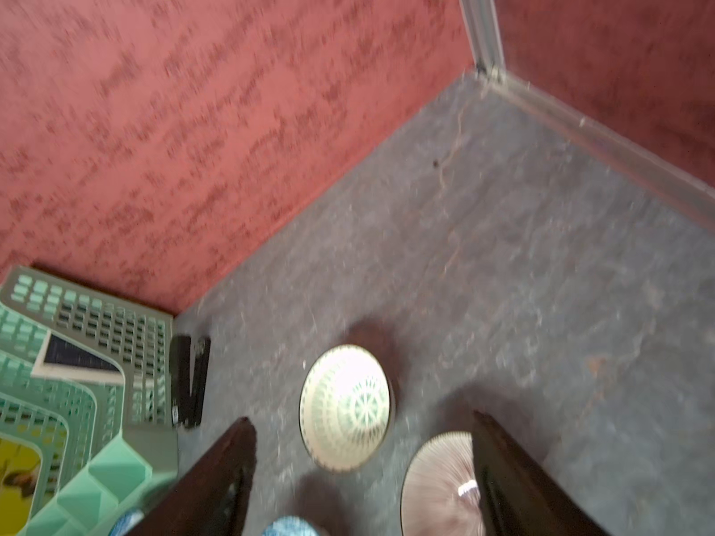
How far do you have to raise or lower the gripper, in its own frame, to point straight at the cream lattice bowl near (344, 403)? 8.9 inches down
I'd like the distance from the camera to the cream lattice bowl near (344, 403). 14.8 inches
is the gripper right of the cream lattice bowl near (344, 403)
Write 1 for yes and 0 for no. 1
